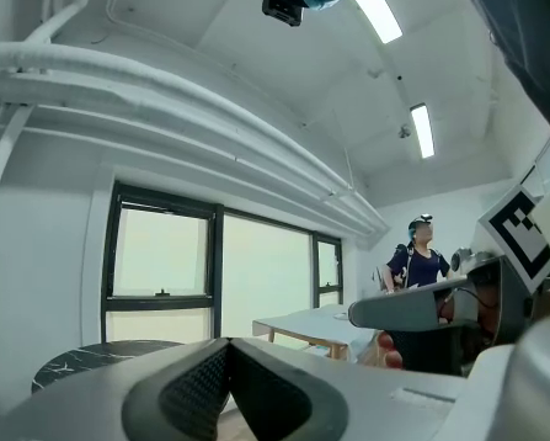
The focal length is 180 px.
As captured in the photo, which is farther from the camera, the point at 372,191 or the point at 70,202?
the point at 372,191

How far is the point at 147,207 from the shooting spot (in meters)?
1.191

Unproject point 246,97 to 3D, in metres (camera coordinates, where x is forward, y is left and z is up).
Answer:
(1.792, 0.237, 1.287)

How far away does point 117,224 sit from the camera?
1.002 meters

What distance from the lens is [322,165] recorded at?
1637 mm

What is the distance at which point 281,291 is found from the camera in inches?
85.05

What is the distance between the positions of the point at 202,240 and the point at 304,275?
1608mm

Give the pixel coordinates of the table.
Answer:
[99, 354]

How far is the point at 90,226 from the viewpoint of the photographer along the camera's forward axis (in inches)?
26.95

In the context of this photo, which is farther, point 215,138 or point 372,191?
point 372,191

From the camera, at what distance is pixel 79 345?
1.533 ft

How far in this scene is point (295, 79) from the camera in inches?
77.35

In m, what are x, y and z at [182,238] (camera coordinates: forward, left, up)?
(1.421, 0.770, -0.139)

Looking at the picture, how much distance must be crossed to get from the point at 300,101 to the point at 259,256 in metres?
2.014

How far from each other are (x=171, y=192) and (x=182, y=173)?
26.7cm

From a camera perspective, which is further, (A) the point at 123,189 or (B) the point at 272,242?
(B) the point at 272,242

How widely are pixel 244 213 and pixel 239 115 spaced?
1.089 m

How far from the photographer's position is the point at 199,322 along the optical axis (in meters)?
1.347
